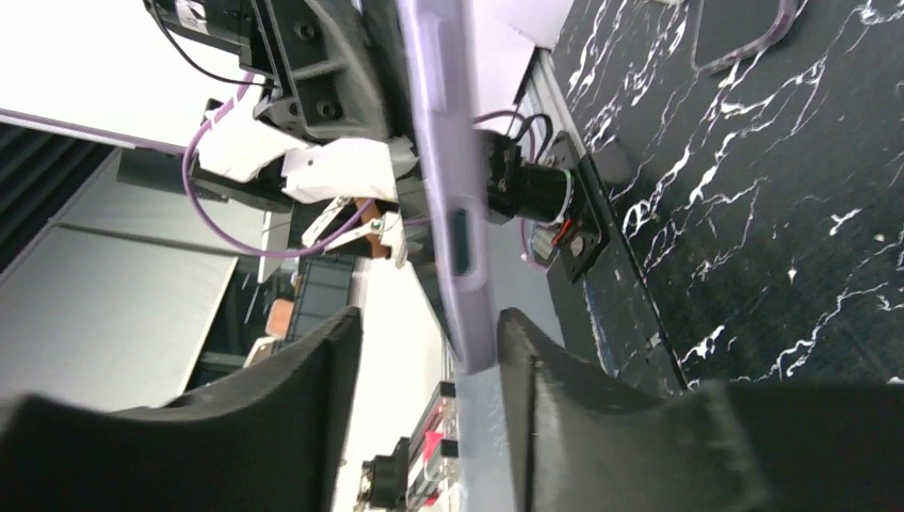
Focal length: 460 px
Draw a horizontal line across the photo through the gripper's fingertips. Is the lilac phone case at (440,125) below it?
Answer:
No.
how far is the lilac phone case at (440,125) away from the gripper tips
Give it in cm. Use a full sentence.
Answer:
The straight-line distance between the gripper tips and the lilac phone case at (440,125) is 7.3 cm.
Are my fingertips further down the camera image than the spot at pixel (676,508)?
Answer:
No.
